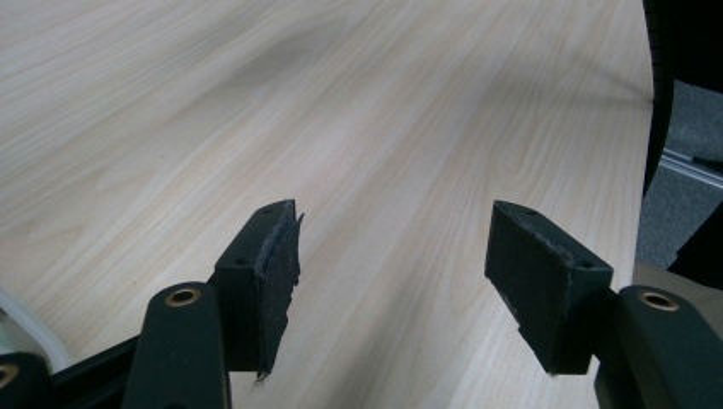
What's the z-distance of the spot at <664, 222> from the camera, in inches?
It's about 37.8 inches away.

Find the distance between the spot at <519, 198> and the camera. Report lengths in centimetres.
Its depth is about 20.0 centimetres.

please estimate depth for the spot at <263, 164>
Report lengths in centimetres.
That's 20.4 centimetres.

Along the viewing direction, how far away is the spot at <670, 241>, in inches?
The depth is 36.5 inches.

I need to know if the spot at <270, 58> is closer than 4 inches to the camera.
no

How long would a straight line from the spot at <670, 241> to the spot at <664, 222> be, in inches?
Roughly 2.3 inches in a straight line.

